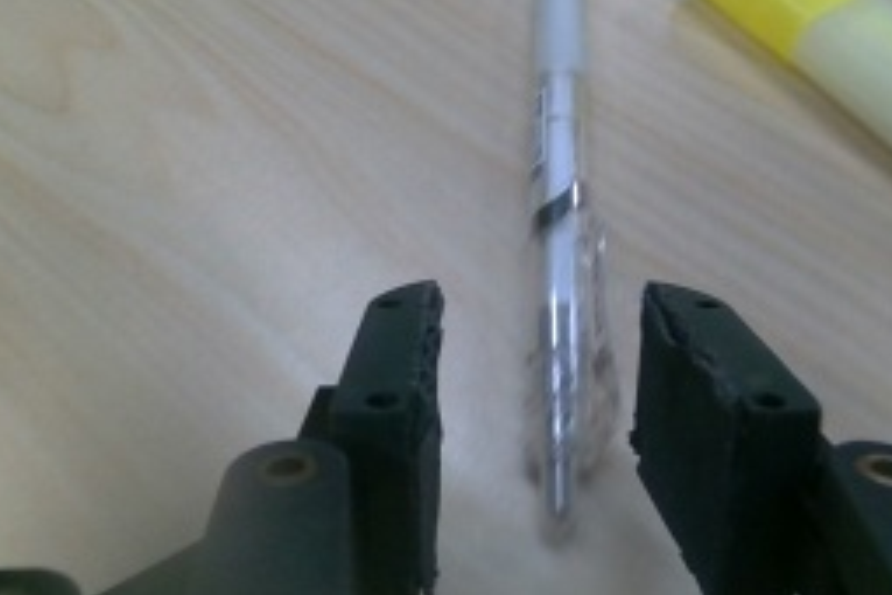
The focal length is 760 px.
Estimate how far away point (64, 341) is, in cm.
14.7
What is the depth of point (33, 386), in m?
0.142
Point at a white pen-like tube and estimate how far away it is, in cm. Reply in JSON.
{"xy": [575, 397], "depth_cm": 13.0}
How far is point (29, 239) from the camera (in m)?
0.161
